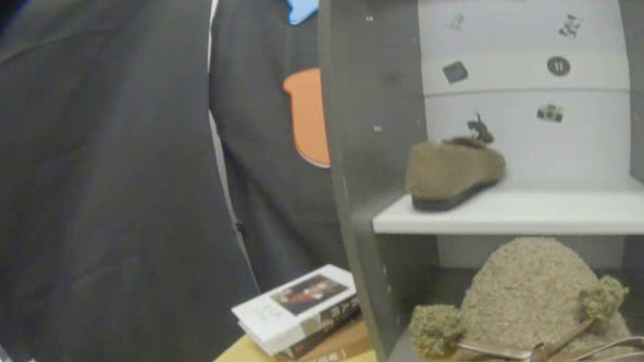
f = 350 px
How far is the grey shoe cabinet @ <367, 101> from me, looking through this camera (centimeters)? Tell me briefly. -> It's about 41.6 cm away.
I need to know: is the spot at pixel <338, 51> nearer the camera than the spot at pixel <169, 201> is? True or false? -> True.
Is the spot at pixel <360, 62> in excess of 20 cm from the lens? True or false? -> True.
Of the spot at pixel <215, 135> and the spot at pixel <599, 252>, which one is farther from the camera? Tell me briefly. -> The spot at pixel <215, 135>, it's more distant.
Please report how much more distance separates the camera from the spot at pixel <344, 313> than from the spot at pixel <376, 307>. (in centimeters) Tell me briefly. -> Just about 20.3 cm.
